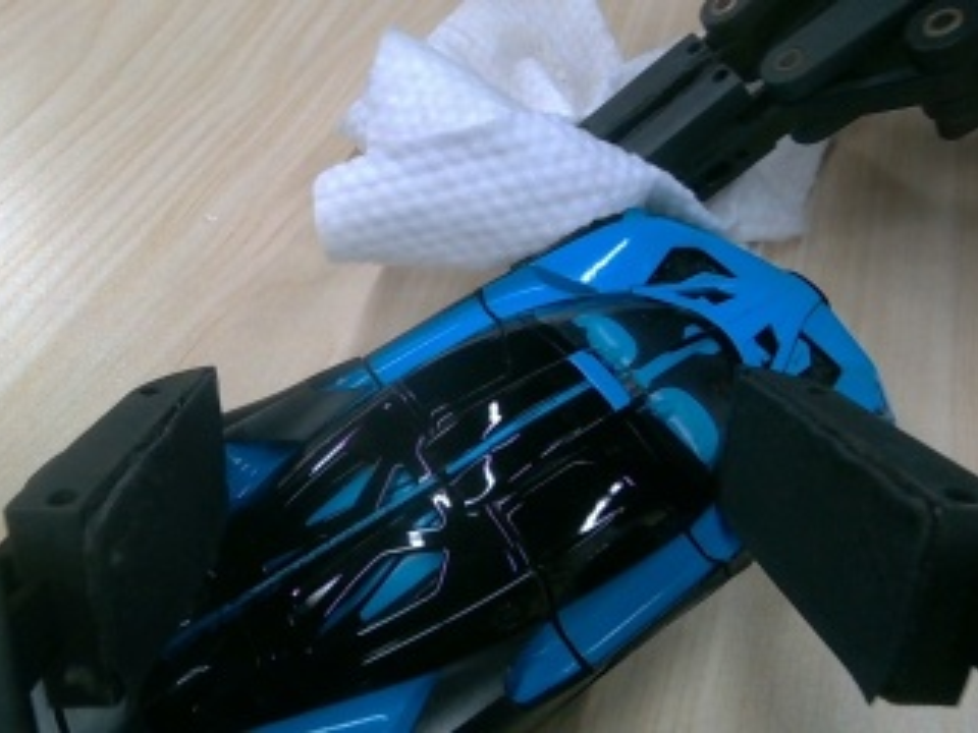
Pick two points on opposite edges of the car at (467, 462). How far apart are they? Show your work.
Real span ≈ 6.0 cm
Endpoints: (403, 337), (582, 685)
Apparent span = √((582 - 403)² + (685 - 337)²) = 391 px
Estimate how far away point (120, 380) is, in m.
0.144
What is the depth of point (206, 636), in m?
0.080
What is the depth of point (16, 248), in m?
0.165
